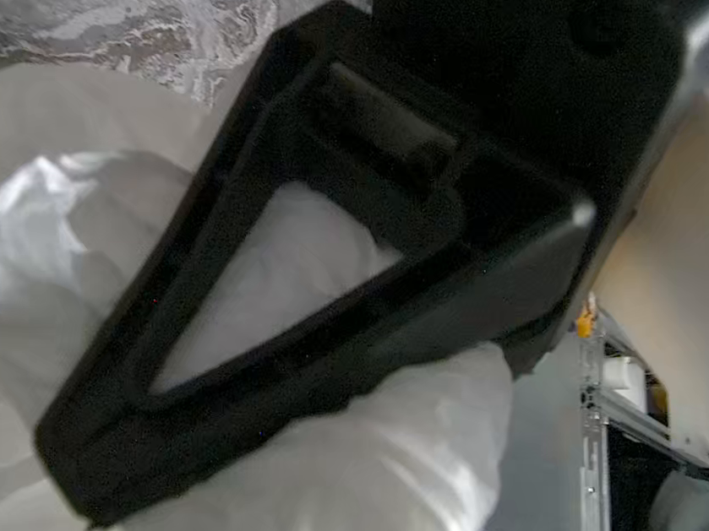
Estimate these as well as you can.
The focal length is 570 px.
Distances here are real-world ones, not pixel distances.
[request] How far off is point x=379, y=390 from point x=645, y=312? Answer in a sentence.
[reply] The vector from point x=645, y=312 to point x=379, y=390 has a length of 5.5 cm.
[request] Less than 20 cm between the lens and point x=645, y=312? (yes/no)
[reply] yes
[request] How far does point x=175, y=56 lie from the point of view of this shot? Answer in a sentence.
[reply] Measured from the camera, point x=175, y=56 is 42.0 cm away.
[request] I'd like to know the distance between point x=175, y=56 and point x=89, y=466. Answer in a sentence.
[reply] The vector from point x=175, y=56 to point x=89, y=466 has a length of 40.0 cm.
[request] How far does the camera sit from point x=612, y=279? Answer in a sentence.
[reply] In this image, the depth of point x=612, y=279 is roughly 11.1 cm.
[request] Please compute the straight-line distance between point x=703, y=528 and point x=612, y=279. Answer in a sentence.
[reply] As the crow flies, point x=703, y=528 to point x=612, y=279 is 108.6 cm.
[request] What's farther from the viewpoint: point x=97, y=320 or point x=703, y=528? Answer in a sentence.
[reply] Between point x=97, y=320 and point x=703, y=528, the one lying at greater depth is point x=703, y=528.
